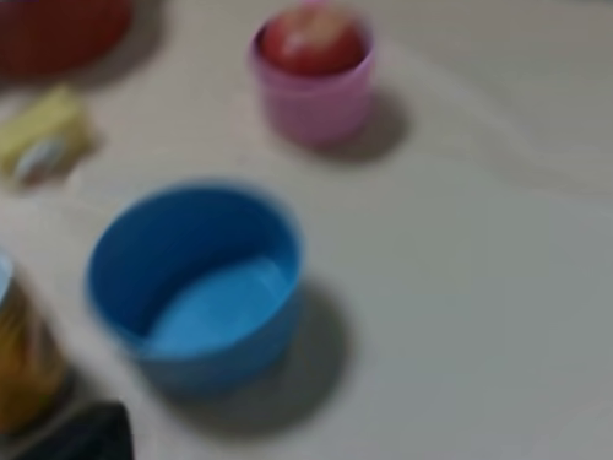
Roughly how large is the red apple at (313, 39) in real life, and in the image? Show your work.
Actual size ≈ 7.0 cm
Endpoints: (258, 50), (361, 31)
Size in the image = √((361 − 258)² + (50 − 31)²) = 105 px
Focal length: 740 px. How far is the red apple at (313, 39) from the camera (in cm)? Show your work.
Distance from the camera = focal length × actual size ÷ size in the image = 740 × 7.0 ÷ 105 = 49.3 cm
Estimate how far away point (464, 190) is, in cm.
49.2
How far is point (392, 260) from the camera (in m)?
0.46
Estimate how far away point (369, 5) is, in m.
0.63
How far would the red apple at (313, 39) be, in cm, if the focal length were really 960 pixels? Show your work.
Distance from the camera = focal length × actual size ÷ size in the image = 960 × 7.0 ÷ 105 = 64.0 cm
